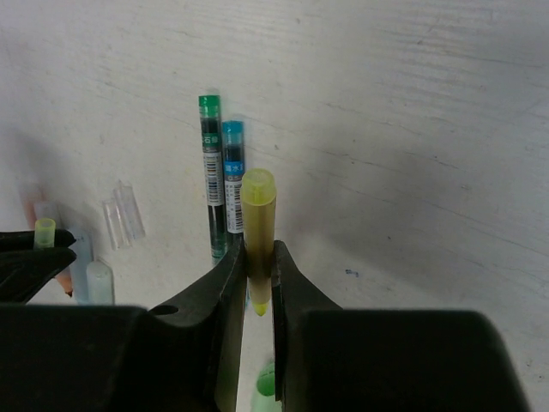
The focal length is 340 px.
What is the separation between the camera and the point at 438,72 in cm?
11.9

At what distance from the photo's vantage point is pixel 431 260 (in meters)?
0.142

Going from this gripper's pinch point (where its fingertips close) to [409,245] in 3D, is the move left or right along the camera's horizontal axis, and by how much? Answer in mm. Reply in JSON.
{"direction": "right", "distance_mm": 65}

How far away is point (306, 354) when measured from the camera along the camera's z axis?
3.3cm

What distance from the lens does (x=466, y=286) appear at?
138 millimetres

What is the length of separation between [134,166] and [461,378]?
234mm

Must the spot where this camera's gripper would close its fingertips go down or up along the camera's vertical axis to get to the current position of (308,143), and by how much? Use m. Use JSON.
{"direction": "up", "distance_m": 0.048}

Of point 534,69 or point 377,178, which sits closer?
point 534,69

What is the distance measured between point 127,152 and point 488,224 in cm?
21.3

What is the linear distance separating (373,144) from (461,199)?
0.132ft

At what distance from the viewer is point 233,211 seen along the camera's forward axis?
182 mm

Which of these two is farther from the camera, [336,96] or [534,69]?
[336,96]

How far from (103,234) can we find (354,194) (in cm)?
22.5

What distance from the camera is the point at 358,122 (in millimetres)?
139

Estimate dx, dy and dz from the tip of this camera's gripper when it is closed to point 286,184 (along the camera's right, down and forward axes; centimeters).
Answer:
(1.2, -3.0, 1.9)

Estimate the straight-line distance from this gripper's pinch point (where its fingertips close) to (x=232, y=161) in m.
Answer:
0.050

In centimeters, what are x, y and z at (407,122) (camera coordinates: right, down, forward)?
(5.2, -3.4, 13.0)

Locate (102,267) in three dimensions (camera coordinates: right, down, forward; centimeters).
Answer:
(-15.1, 4.9, 29.3)

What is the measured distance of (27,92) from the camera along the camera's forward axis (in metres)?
0.271

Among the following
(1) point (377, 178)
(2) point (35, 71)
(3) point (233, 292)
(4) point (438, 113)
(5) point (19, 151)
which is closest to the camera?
(3) point (233, 292)

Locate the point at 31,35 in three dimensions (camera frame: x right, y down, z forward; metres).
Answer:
(-0.178, -0.128, 0.243)

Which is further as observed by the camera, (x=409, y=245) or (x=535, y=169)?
(x=409, y=245)

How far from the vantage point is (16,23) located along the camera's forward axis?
0.813 feet

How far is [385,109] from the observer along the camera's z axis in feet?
0.434

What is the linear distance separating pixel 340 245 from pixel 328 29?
9.5cm

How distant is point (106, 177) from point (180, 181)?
0.262 ft

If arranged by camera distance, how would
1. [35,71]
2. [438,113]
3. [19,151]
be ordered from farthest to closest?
[19,151], [35,71], [438,113]
